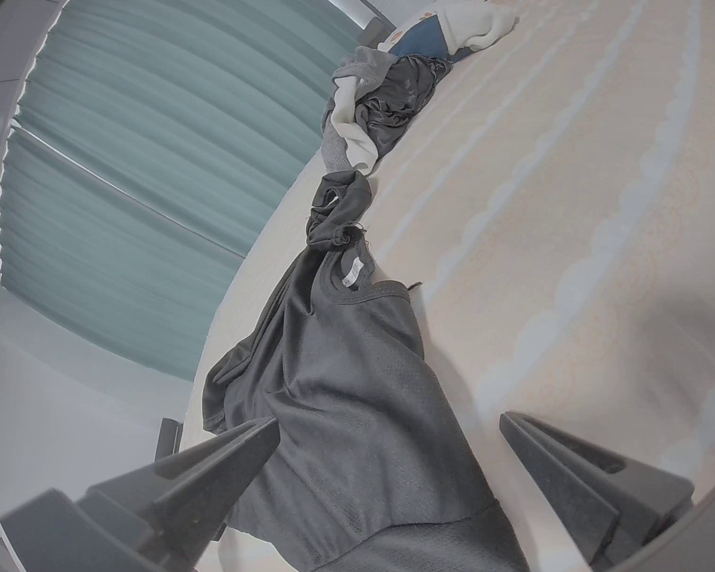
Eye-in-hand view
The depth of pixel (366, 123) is 0.3 metres.
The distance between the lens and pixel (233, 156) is 1.4 metres.
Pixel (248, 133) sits 1.3 metres from the camera.
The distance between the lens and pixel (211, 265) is 1.7 metres.
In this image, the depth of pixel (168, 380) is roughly 2.1 metres.
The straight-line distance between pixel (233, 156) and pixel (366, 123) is 1.4 metres.
